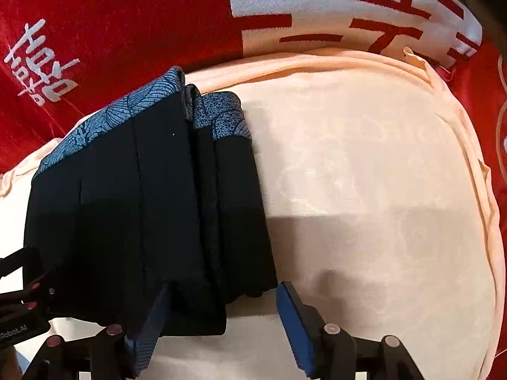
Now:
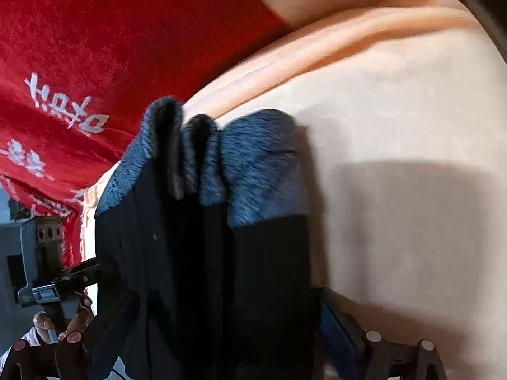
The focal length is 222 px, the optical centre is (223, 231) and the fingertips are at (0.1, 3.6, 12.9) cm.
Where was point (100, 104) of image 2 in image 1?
[82, 70]
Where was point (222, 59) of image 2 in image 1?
[190, 63]
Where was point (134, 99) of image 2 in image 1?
[113, 76]
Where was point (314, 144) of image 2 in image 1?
[249, 120]
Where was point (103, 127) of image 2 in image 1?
[62, 96]
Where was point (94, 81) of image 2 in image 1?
[93, 47]
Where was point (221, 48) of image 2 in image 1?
[193, 55]
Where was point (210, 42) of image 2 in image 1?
[188, 48]
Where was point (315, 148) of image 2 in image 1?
[250, 122]
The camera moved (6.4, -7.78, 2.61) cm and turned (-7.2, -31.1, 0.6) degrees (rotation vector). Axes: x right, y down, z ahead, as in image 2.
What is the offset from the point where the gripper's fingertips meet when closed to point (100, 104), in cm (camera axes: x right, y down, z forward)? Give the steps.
In image 1: (82, 70)
Lens distortion: too large to triangulate
Depth: about 18.1 cm
Right of the camera: about -13.0 cm
Down from the camera: about -13.4 cm
Offset = (right, down, depth) - fingertips = (-13.0, -13.4, 18.1) - (0.1, 3.6, 12.9) = (-13.1, -17.0, 5.2) cm
Between the fingers? no
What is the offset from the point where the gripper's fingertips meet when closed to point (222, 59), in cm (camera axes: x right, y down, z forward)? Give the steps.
In image 1: (190, 63)
Lens distortion: too large to triangulate
Depth: about 13.6 cm
Right of the camera: about -0.1 cm
Down from the camera: about -13.5 cm
Offset = (right, down, depth) - fingertips = (-0.1, -13.5, 13.6) - (0.1, 3.6, 12.9) = (-0.2, -17.1, 0.7) cm
Between the fingers? no
